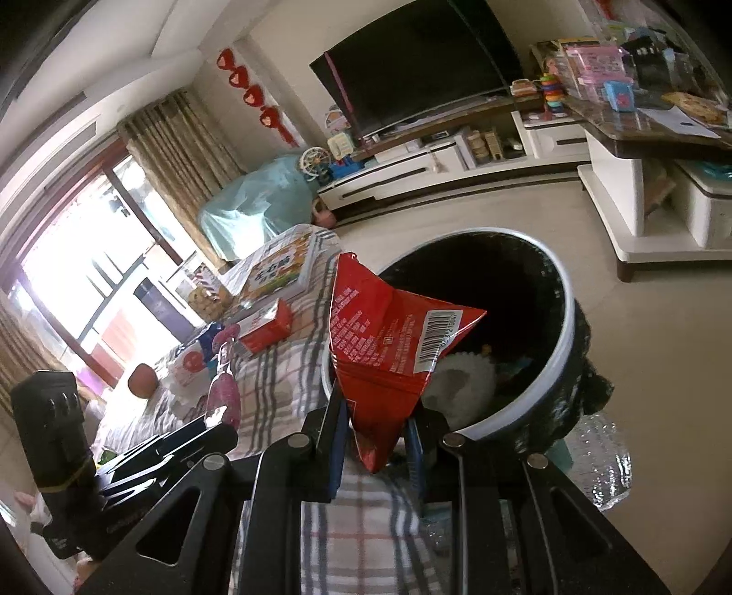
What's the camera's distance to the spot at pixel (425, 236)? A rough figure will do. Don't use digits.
one hundred thirty-nine centimetres
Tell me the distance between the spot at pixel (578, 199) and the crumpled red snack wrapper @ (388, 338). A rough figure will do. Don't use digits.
one hundred thirty-five centimetres
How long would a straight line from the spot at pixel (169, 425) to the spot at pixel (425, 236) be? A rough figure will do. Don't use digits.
one hundred thirty-four centimetres
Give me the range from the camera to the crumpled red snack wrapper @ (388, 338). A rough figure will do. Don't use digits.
eleven centimetres
